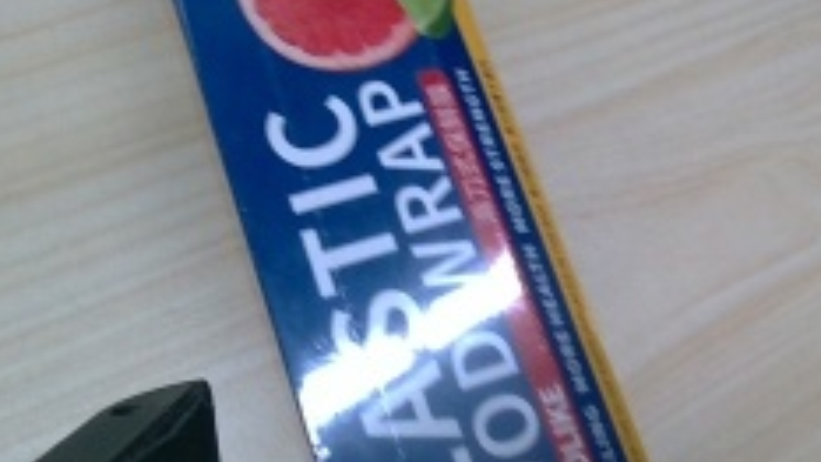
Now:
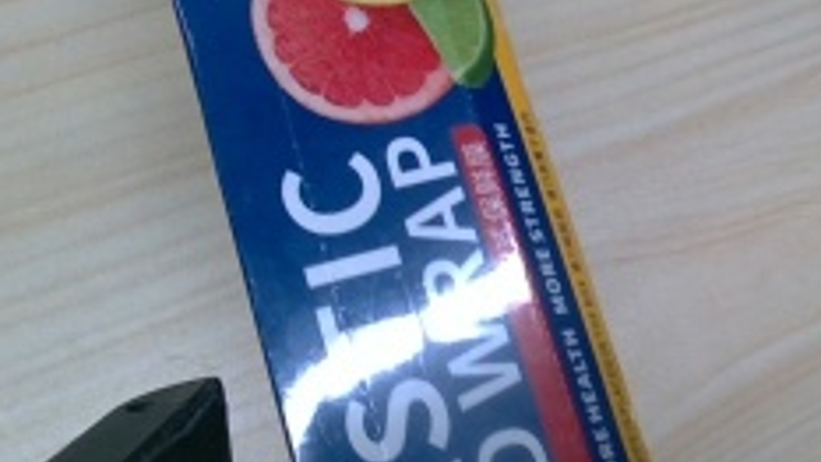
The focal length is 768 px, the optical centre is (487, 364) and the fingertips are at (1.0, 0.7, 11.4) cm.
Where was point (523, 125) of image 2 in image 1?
[481, 70]
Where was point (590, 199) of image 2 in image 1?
[551, 160]
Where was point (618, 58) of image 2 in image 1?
[572, 32]
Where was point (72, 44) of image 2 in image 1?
[65, 29]
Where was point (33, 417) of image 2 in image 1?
[40, 370]
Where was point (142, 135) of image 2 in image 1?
[134, 111]
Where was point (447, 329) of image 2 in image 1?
[419, 247]
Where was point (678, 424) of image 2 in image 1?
[643, 362]
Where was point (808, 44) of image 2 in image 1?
[748, 16]
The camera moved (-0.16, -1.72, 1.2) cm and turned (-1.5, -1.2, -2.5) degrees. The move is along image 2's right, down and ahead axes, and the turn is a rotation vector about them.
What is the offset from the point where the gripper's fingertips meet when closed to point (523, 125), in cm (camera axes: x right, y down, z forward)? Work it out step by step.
In image 1: (481, 70)
Lens distortion: small
With the camera's turn undone = (481, 70) rotated by (1.5, 1.2, 2.5) degrees = (511, 47)
Shift in y = 47 - 125 = -78 px
Pixels from centre = 47 - 364 = -317 px
Depth = (focal length × move down - pixels from centre × move ahead) / shift = (768 × (-1.72) - (-317) × 1.2) / (-78) = (-1320.96 - (-380.4)) / (-78) = -940.56 / (-78) = 12.1 cm
Right of the camera = (x - centre x) × depth / focal length = (523 - 487) × 12.1 / 768 = 0.6 cm
Down from the camera = (y - centre y) × depth / focal length = (125 - 364) × 12.1 / 768 = -3.8 cm
Offset = (right, down, depth) - fingertips = (0.6, -3.8, 12.1) - (1.0, 0.7, 11.4) = (-0.4, -4.5, 0.7) cm
Between the fingers? no
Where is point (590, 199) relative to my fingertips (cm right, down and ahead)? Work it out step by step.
In image 1: (551, 160)
Lens distortion: small
With the camera's turn undone = (551, 160) rotated by (1.5, 1.2, 2.5) degrees = (577, 141)
Shift in y = 141 - 199 = -58 px
Pixels from centre = 141 - 364 = -223 px
Depth = (focal length × move down - pixels from centre × move ahead) / shift = (768 × (-1.72) - (-223) × 1.2) / (-58) = (-1320.96 - (-267.6)) / (-58) = -1053.36 / (-58) = 18.2 cm
Right of the camera = (x - centre x) × depth / focal length = (590 - 487) × 18.2 / 768 = 2.4 cm
Down from the camera = (y - centre y) × depth / focal length = (199 - 364) × 18.2 / 768 = -3.9 cm
Offset = (right, down, depth) - fingertips = (2.4, -3.9, 18.2) - (1.0, 0.7, 11.4) = (1.4, -4.6, 6.8) cm
Between the fingers? no
